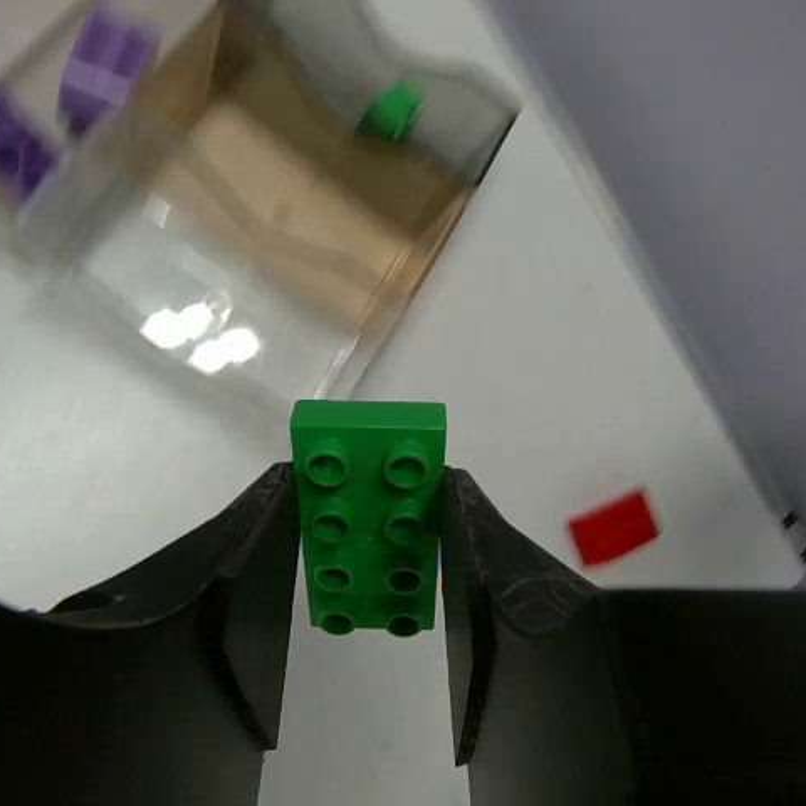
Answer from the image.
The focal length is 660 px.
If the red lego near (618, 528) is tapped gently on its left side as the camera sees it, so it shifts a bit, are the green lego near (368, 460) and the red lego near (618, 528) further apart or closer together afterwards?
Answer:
further apart
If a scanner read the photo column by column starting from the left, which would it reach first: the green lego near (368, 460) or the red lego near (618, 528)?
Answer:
the green lego
